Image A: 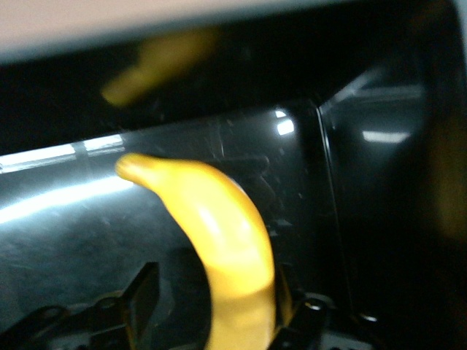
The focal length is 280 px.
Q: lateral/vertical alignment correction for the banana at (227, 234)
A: Right 0.3in and up 1.5in.
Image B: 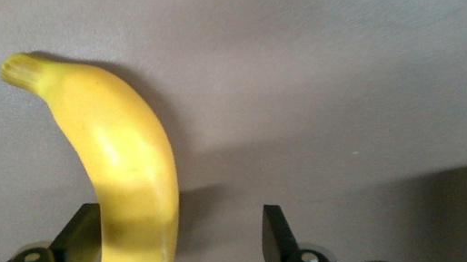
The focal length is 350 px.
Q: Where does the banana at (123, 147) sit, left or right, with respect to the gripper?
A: Left.
